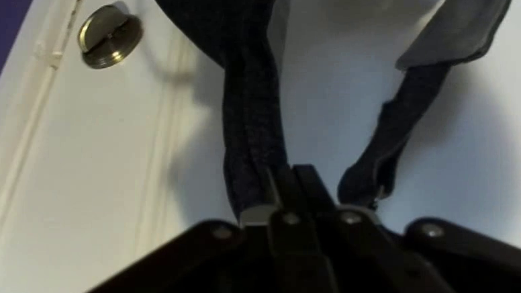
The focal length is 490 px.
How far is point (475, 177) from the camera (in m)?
0.267
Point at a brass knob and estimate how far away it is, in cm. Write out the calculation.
Pixel: (111, 29)
Opposite edges: (84, 60), (129, 15)
Span in the image = √((129 - 84)² + (60 - 15)²) = 64 px
Real span ≈ 5.8 cm
Distance = focal length · real span / span in the image = 490 · 5.8 / 64 = 44.4 cm
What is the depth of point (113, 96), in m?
0.414
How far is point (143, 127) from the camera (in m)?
0.378
